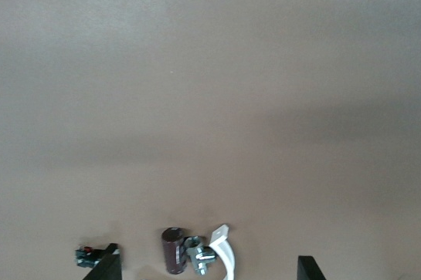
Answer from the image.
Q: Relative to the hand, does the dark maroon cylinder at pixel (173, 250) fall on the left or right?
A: left
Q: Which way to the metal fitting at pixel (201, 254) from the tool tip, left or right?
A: left
